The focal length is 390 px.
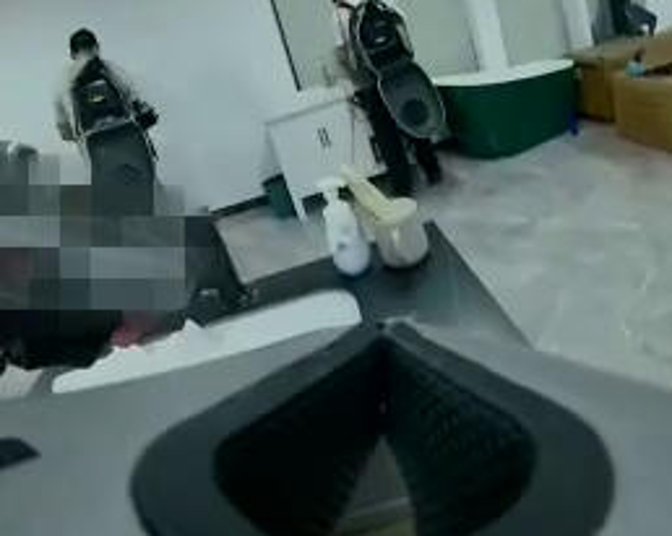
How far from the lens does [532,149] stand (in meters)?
2.548

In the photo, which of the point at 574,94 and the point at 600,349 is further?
the point at 574,94

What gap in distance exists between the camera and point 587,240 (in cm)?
164.1

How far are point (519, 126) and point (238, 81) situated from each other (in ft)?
7.131

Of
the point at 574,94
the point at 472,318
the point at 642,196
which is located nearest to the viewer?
the point at 472,318

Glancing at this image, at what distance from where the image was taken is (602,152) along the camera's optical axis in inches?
85.09

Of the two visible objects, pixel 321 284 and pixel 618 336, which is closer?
pixel 321 284

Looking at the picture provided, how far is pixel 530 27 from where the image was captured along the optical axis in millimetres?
2684

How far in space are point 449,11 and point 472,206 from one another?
1.762 metres

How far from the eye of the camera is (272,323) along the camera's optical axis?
2.237ft

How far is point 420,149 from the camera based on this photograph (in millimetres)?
2521

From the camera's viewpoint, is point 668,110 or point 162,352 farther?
point 668,110

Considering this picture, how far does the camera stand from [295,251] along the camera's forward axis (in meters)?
2.530

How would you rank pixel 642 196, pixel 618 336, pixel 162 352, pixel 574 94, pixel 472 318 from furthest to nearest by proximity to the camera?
pixel 574 94, pixel 642 196, pixel 618 336, pixel 162 352, pixel 472 318

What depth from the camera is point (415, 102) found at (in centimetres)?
215.0

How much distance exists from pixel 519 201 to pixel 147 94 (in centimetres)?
284.3

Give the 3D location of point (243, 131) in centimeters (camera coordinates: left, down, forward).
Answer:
(75.8, -105.3, 299.0)

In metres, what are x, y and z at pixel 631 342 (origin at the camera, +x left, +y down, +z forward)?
(-0.963, 0.311, 1.167)

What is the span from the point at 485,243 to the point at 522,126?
118.1 cm

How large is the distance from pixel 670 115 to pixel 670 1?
207.7cm

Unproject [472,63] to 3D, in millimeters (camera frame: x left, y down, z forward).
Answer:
(-1163, -1677, 2876)

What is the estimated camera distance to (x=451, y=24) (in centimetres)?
270.0

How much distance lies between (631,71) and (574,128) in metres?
0.667
